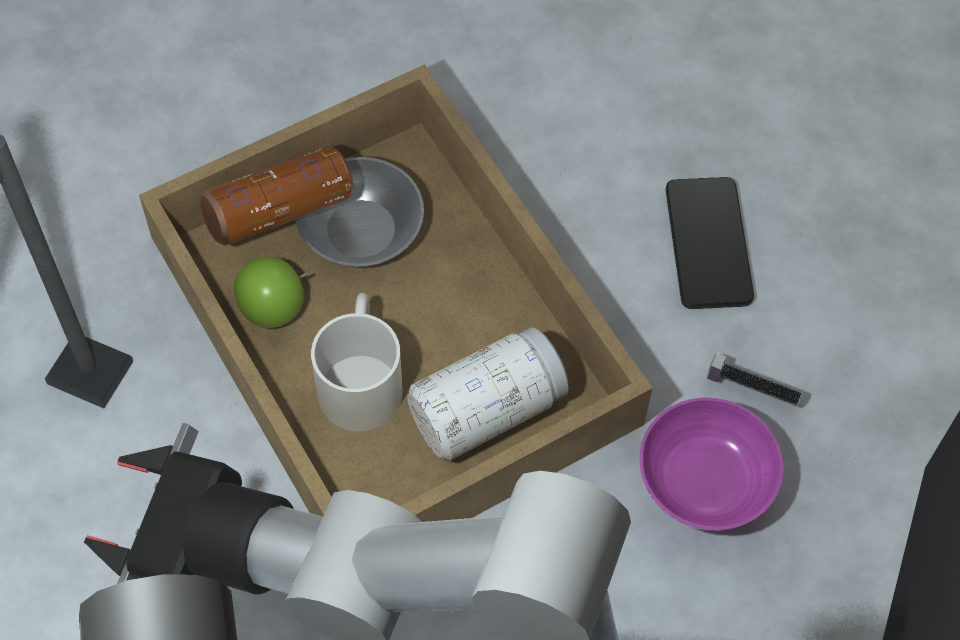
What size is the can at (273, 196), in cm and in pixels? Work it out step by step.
Physical size ~ 14.0 cm
Endpoints: (205, 221), (349, 169)
Size in pixels = sqrt((349 - 205)**2 + (221 - 169)**2) = 153 px
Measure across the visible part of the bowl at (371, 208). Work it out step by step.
Physical size ~ 11.1 cm
Endpoints: (329, 260), (402, 171)
Size in pixels = sqrt((402 - 329)**2 + (260 - 171)**2) = 115 px
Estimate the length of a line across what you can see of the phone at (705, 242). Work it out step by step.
Physical size ~ 6.9 cm
Endpoints: (674, 247), (744, 238)
Size in pixels = sqrt((744 - 674)**2 + (247 - 238)**2) = 71 px
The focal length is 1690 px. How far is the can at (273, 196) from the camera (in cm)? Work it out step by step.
Depth = focal length * physical size / size in pixels = 1690 * 14.0 / 153 = 154.6 cm
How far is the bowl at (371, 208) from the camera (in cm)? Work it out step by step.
Depth = focal length * physical size / size in pixels = 1690 * 11.1 / 115 = 163.1 cm
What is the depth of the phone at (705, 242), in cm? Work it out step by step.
Depth = focal length * physical size / size in pixels = 1690 * 6.9 / 71 = 164.2 cm
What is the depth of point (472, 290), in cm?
158.8
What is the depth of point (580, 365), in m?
1.551
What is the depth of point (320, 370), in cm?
151.5
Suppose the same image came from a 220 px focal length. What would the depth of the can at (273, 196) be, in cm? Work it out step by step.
Depth = focal length * physical size / size in pixels = 220 * 14.0 / 153 = 20.1 cm
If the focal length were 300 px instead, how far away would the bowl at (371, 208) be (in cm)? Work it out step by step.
Depth = focal length * physical size / size in pixels = 300 * 11.1 / 115 = 29.0 cm
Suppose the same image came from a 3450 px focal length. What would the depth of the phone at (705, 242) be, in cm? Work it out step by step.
Depth = focal length * physical size / size in pixels = 3450 * 6.9 / 71 = 335.3 cm
